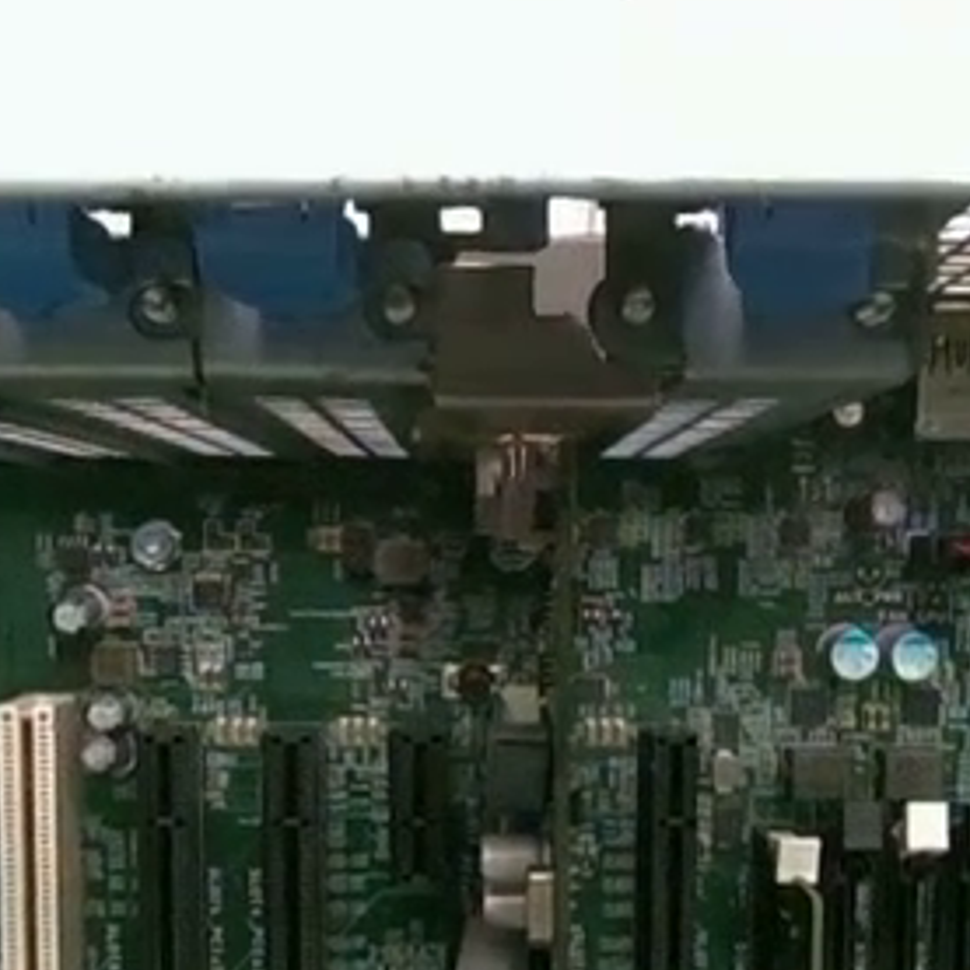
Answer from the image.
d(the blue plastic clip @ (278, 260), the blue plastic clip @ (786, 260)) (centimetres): 4
